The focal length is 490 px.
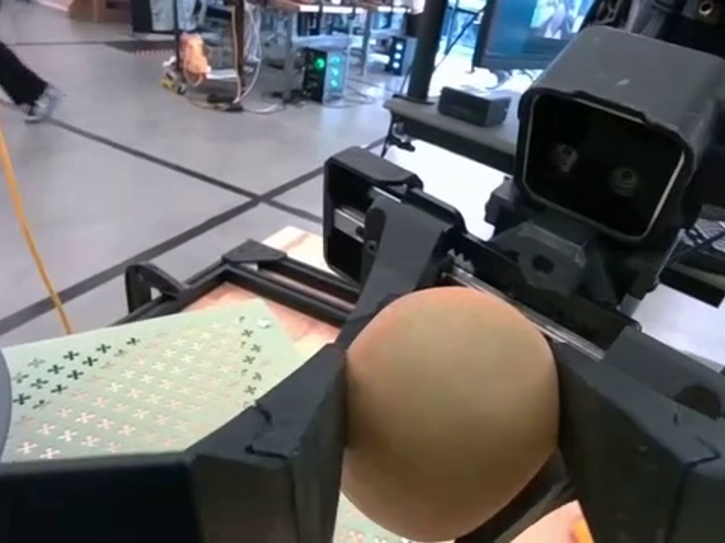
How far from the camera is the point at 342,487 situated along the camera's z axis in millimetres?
101

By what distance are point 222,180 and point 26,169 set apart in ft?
3.229

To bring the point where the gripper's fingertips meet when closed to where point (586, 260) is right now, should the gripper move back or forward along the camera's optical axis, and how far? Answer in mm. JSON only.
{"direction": "forward", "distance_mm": 39}

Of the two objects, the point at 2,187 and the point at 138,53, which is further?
the point at 138,53

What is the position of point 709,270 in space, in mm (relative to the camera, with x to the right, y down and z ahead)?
(545, -1, 717)

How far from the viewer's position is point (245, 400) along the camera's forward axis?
10.87 inches

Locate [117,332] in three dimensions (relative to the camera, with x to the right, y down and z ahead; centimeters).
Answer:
(-14.9, 3.8, 31.1)

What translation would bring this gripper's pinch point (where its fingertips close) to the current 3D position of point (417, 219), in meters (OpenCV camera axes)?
(-0.002, -0.037, 0.047)

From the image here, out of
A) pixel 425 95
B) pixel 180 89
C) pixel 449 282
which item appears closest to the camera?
pixel 449 282

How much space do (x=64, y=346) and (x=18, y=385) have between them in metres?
0.033

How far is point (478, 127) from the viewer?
37.28 inches

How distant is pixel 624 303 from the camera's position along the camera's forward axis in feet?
0.505

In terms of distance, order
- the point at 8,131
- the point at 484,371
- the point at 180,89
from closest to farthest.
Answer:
the point at 484,371 → the point at 8,131 → the point at 180,89

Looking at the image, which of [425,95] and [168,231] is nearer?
[425,95]

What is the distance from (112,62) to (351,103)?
227.8cm

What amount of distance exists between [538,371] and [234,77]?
4.764 metres

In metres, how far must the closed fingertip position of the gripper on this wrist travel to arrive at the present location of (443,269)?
0.063

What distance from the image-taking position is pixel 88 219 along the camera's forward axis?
240.1 centimetres

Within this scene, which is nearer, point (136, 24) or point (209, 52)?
point (209, 52)

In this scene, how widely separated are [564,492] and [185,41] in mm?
4986

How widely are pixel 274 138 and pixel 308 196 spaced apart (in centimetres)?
103.9

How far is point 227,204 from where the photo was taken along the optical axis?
2737mm

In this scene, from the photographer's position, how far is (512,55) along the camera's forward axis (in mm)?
851

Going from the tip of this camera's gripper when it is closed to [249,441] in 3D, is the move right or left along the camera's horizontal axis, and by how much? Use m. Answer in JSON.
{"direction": "left", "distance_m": 0.035}

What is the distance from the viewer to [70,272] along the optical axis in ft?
6.701

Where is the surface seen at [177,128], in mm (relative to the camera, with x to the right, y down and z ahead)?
(-1307, -1016, 3605)

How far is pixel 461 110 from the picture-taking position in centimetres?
96.6
